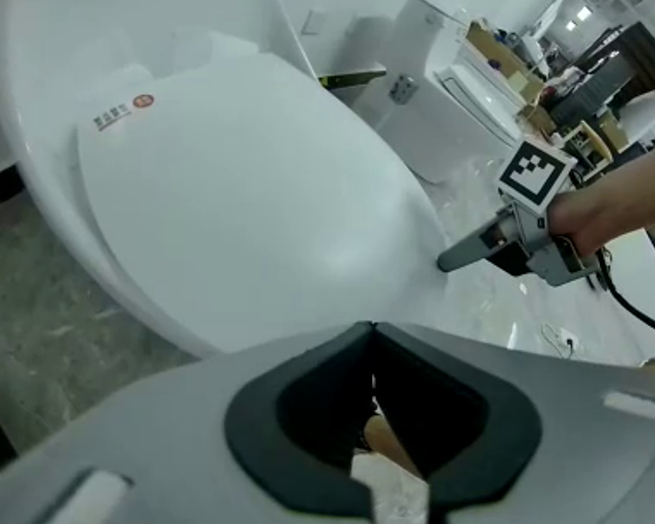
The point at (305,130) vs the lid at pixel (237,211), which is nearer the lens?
The lid at pixel (237,211)
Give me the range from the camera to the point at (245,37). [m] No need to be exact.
0.31 meters
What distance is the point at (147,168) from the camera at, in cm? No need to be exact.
20 centimeters
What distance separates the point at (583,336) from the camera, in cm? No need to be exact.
126 centimeters
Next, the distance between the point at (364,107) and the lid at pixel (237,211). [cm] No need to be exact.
108 centimeters
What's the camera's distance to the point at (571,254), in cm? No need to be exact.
20 centimeters
